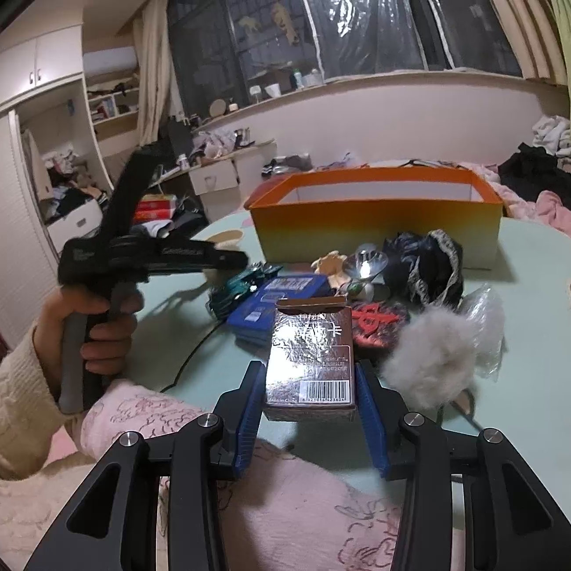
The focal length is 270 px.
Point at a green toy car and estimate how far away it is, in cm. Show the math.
Position in the image: (239, 286)
Endpoints: (208, 312), (266, 263)
Span in pixels = sqrt((266 - 208)^2 + (312 - 263)^2) = 76 px
True span: about 6.6 cm
Depth = focal length * true span / span in pixels = 270 * 6.6 / 76 = 23.4 cm
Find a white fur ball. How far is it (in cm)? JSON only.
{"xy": [432, 356], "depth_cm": 11.6}
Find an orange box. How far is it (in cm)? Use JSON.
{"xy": [375, 219], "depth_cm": 21.5}
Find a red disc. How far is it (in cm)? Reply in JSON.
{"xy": [375, 320], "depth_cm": 15.1}
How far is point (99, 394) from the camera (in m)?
0.153
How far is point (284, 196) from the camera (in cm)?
31.6
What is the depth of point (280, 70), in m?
1.270
